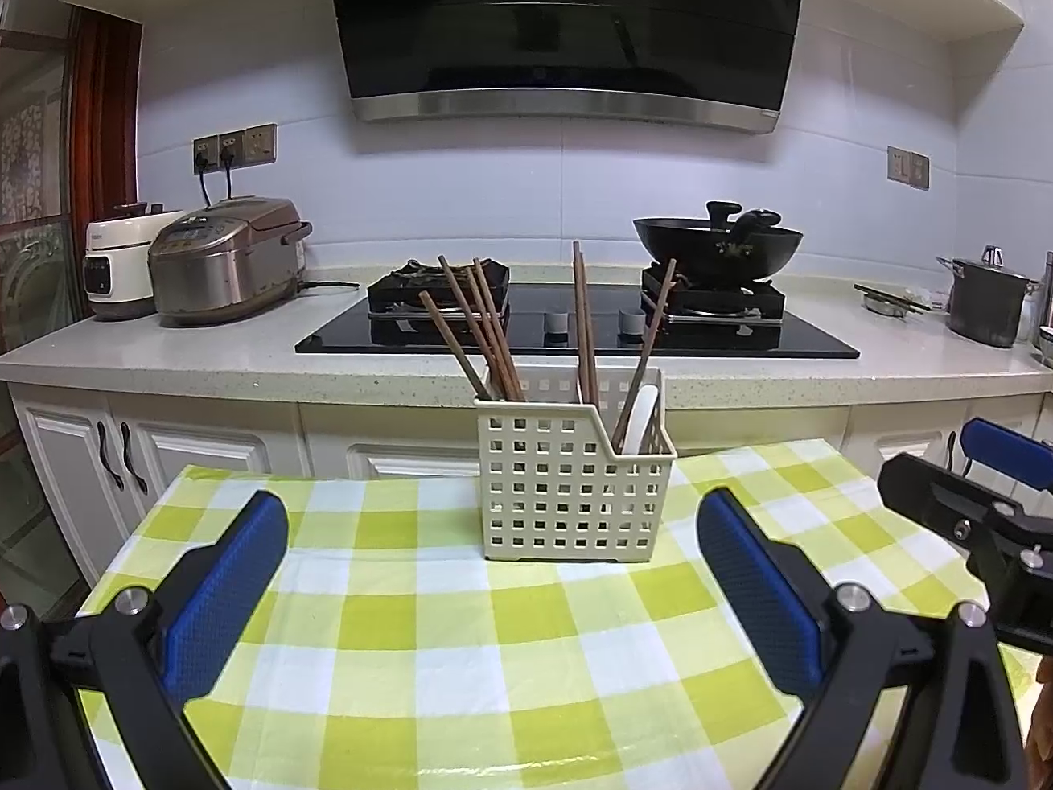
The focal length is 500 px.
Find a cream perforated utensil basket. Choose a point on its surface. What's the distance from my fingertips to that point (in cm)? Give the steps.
Where the fingertips would meet: pixel (492, 485), depth ≈ 13.1 cm
Cream perforated utensil basket: pixel (559, 495), depth ≈ 36.1 cm
Ahead = object depth - fingertip depth = 36.1 - 13.1 = 23.0 cm
Right of the fingertips ≈ 5.0 cm
Down from the fingertips ≈ 7.0 cm
Distance = sqrt(ahead^2 + right^2 + down^2) = sqrt(23.0^2 + 5.0^2 + 7.0^2) = 24.6 cm
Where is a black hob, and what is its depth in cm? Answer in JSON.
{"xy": [372, 336], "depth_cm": 66.7}
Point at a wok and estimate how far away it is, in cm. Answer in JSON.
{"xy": [720, 253], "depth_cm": 67.4}
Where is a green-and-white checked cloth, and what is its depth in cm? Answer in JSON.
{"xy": [407, 696], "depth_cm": 25.8}
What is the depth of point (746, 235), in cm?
59.9
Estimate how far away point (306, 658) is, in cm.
28.1
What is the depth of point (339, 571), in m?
0.372
